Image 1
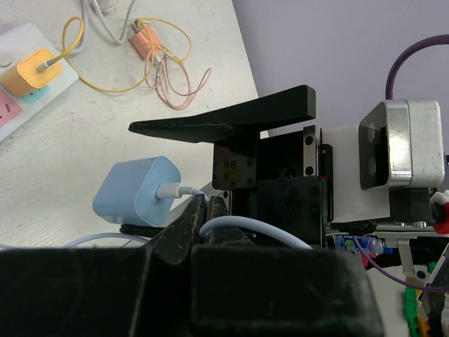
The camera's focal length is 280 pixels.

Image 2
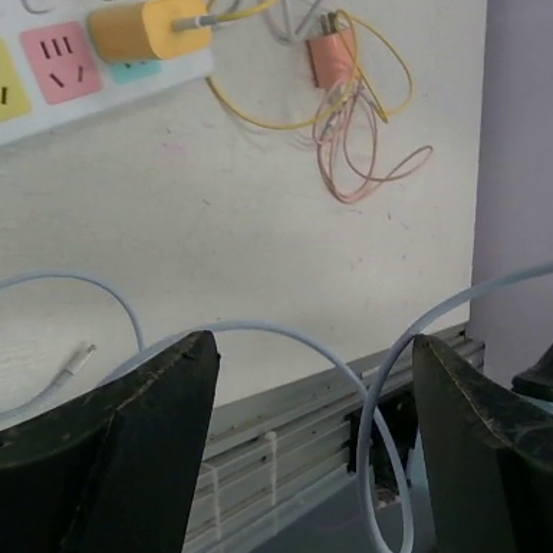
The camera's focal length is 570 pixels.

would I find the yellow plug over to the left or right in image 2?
left

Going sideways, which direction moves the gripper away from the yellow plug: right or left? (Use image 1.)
right

